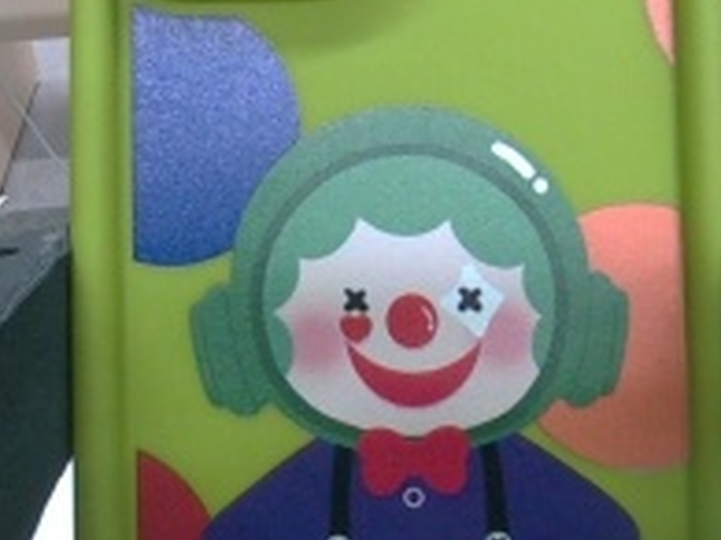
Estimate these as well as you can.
1. If I'm looking through this camera, how far away is the point at (x=663, y=138)? No need to be exact. Use a full sentence.
The point at (x=663, y=138) has a depth from the camera of 82 mm.
2. If I'm looking through this camera, how far away is the green phone case at (x=397, y=234)? No need to be exact. Use a full sentence.
The green phone case at (x=397, y=234) has a depth from the camera of 81 mm.
3. If I'm looking through this camera, how far away is the point at (x=238, y=449)? No need to be exact. Use a full sentence.
The point at (x=238, y=449) has a depth from the camera of 82 mm.
4. If I'm looking through this camera, how far away is the point at (x=109, y=275)? No need to be exact. Use a full sentence.
The point at (x=109, y=275) has a depth from the camera of 79 mm.
5. If I'm looking through this camera, how far away is the point at (x=711, y=345)? No need to be exact. Use a full sentence.
The point at (x=711, y=345) has a depth from the camera of 84 mm.
